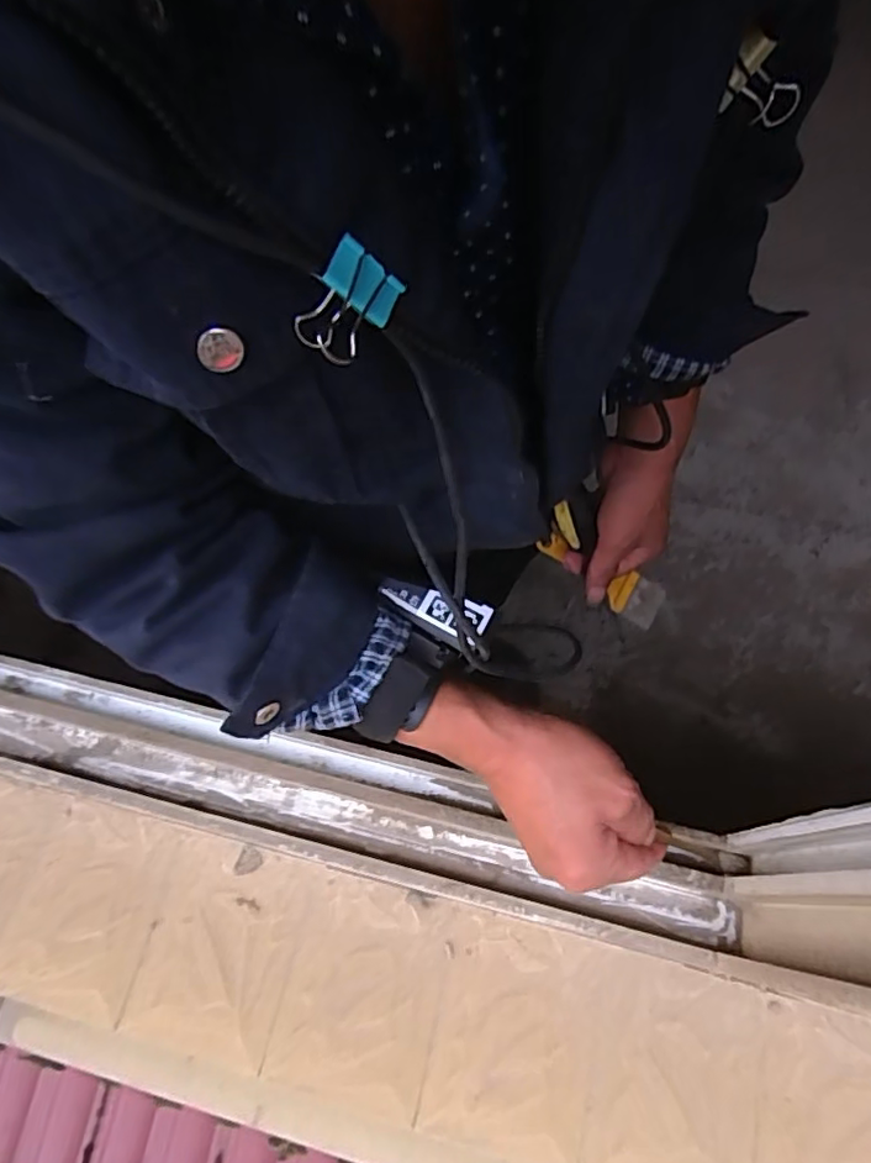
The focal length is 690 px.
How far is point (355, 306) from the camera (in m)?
0.22
